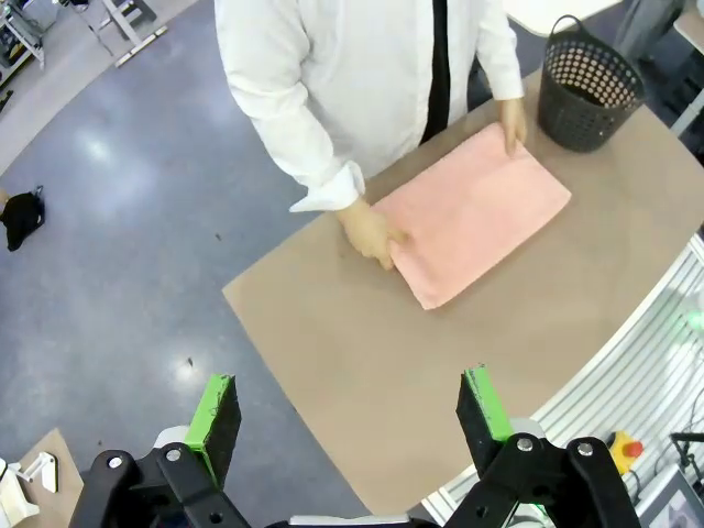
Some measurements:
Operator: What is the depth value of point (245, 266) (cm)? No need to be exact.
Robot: I'd say 182 cm.
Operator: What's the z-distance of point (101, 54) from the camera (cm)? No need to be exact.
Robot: Roughly 257 cm from the viewpoint.
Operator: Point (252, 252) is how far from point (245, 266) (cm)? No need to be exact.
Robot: They're about 7 cm apart.
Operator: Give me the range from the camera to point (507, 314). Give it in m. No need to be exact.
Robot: About 0.75 m.
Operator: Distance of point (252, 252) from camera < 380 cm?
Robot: Yes.
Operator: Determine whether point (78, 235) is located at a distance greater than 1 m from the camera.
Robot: Yes.
